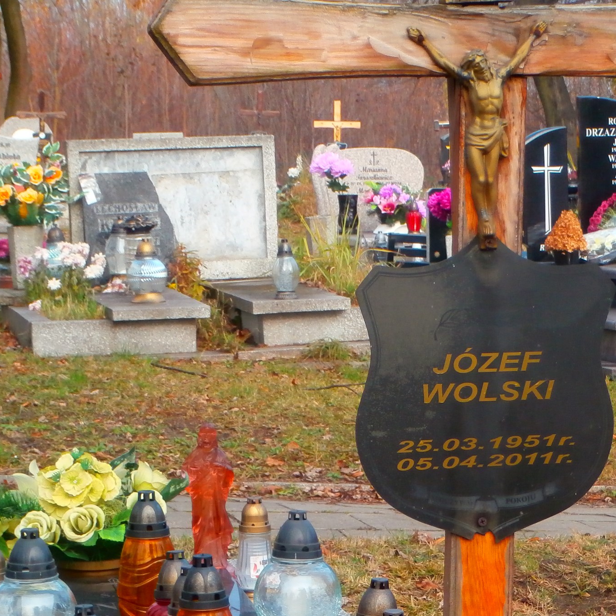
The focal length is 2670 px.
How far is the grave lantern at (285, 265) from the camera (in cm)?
1228.0
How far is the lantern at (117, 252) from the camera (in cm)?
1277.8
